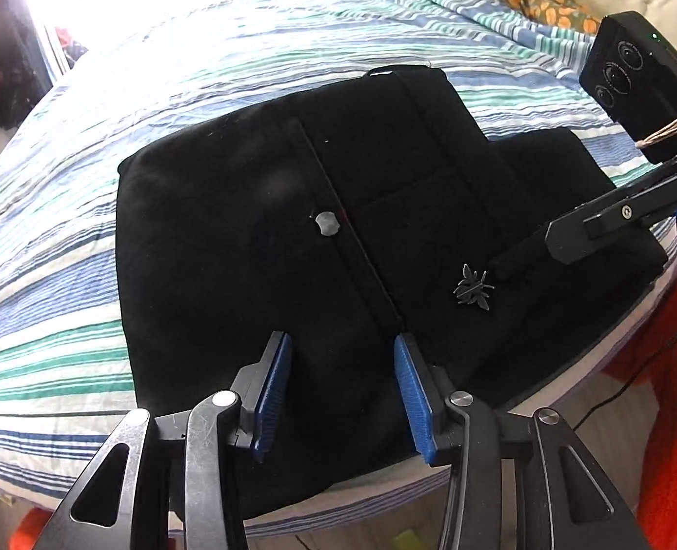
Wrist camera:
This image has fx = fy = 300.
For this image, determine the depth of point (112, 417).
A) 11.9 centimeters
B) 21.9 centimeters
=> A
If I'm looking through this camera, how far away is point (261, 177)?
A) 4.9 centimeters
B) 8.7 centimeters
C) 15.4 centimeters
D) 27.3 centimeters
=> C
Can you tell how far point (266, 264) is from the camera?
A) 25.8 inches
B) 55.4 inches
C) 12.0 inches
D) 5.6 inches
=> D
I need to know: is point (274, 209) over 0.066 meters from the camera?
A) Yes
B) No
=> A
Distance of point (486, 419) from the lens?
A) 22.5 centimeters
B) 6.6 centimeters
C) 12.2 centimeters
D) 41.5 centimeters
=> B
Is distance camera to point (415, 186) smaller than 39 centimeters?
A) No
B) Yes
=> B
